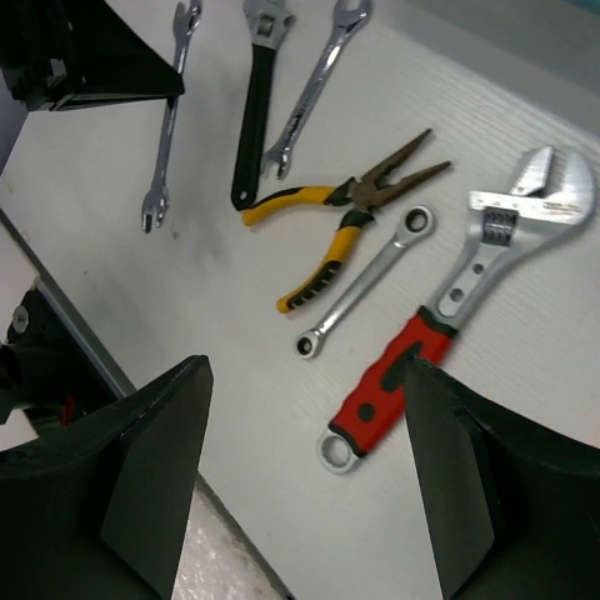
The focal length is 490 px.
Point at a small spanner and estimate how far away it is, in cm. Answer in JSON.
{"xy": [415, 225], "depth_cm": 33.0}
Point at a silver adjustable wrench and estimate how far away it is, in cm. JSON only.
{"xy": [518, 224], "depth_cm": 28.6}
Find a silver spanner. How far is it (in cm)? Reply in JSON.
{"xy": [349, 19], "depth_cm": 35.6}
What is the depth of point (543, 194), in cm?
28.3
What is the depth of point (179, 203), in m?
0.437
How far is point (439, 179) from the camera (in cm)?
32.3
